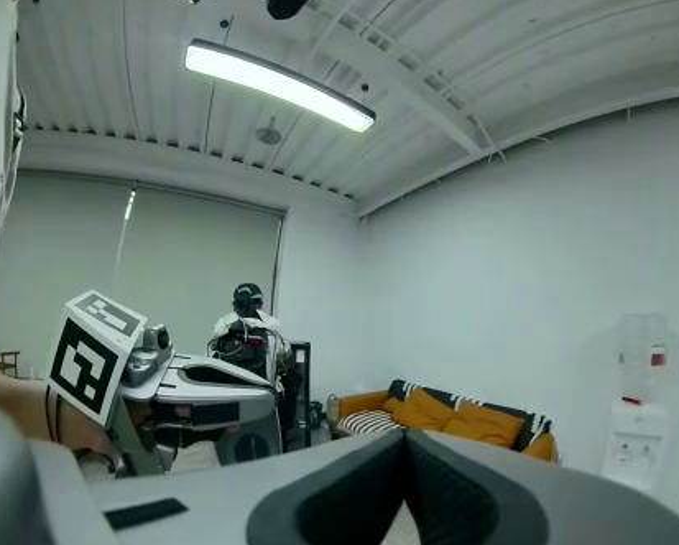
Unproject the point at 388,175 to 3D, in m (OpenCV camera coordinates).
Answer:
(0.545, -1.164, 2.873)

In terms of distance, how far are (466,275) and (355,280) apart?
1713 mm

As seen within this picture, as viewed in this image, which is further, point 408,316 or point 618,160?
point 408,316

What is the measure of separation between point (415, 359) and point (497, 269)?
122.8 centimetres

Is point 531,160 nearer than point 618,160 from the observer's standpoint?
No

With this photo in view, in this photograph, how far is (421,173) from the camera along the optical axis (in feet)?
8.022

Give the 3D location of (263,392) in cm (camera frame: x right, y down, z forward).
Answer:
(-7.4, 10.7, 21.6)

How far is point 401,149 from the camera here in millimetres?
2365

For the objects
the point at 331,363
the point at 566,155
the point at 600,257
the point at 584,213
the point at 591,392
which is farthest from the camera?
the point at 331,363

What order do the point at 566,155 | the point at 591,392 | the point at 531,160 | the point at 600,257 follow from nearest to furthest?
the point at 591,392, the point at 600,257, the point at 566,155, the point at 531,160

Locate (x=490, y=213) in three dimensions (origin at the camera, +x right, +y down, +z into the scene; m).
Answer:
(1.256, -0.548, 1.859)

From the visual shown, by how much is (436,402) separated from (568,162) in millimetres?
2232

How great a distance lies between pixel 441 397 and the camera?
6.120ft

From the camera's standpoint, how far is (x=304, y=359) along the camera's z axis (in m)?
2.098

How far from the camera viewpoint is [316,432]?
257.9 centimetres

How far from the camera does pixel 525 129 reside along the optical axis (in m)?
1.459

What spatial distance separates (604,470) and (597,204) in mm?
1636

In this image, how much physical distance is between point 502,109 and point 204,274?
3363 mm

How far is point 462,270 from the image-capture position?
2018 millimetres

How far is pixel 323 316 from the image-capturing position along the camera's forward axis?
124.68 inches

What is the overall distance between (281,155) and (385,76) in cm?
163.0

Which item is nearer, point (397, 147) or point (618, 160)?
point (618, 160)

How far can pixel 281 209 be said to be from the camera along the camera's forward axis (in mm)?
3313
